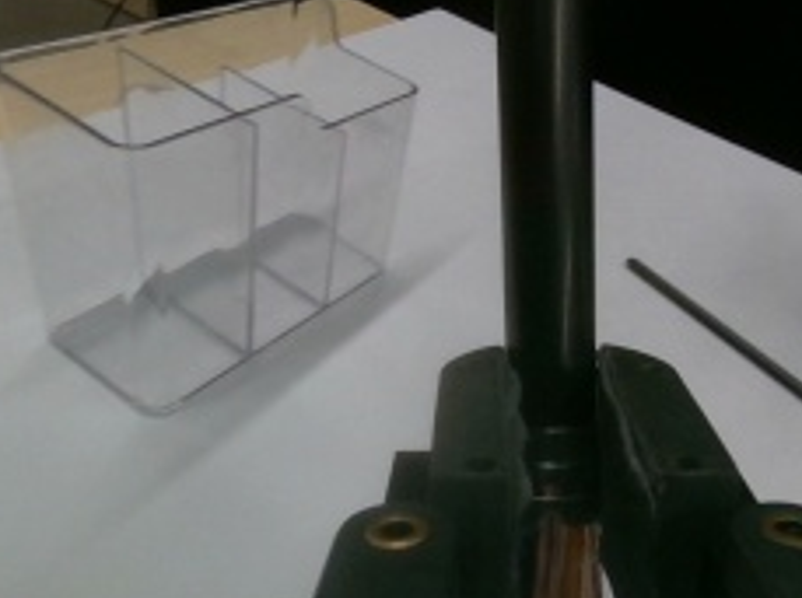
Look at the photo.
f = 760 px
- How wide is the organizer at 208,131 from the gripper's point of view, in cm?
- 13.0 cm
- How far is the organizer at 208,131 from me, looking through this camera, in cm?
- 20.3 cm
